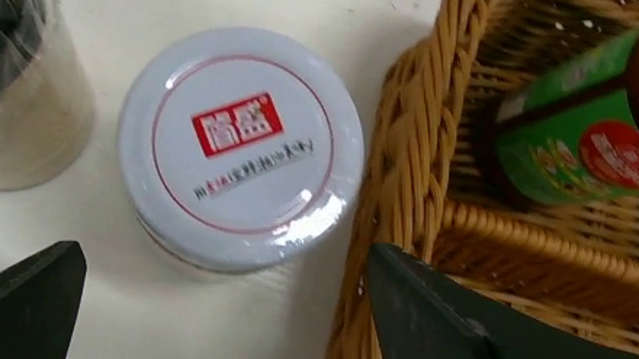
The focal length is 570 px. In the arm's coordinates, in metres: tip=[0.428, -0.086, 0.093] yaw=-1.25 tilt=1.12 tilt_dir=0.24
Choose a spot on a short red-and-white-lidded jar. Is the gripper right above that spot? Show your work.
Short red-and-white-lidded jar: pixel (238, 146)
Going straight down, the gripper lands at: (222, 255)
Error right in the image ≈ 0.002 m
Error up in the image ≈ 0.025 m
Image right, in the arm's axes = (cos(yaw), sin(yaw)) = (cos(-1.25), sin(-1.25)) = (0.315, -0.949)
Image up, in the arm's axes = (-sin(yaw), cos(yaw)) = (0.949, 0.315)
Move = error right × image right + error up × image up = 0.002 × (0.315, -0.949) + 0.025 × (0.949, 0.315) = (0.024, 0.006) m
New position = tip + move = (0.428, -0.086) + (0.024, 0.006) = (0.452, -0.080) m
Distance to move = √(0.024² + 0.006²) = 0.025 m
Lined up (within 0.02 m)? 0.025 ≥ 0.02, so no
